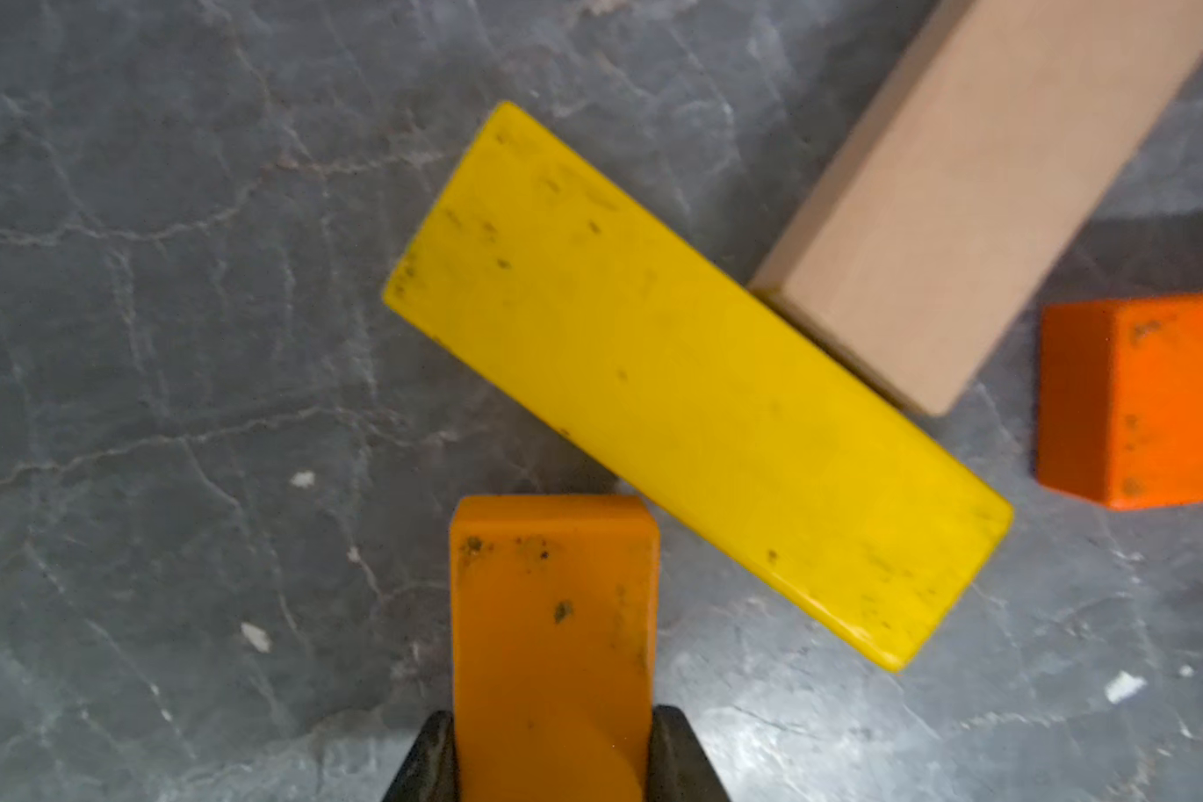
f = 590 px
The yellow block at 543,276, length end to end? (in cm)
About 9 cm
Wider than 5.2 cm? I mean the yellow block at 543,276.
No
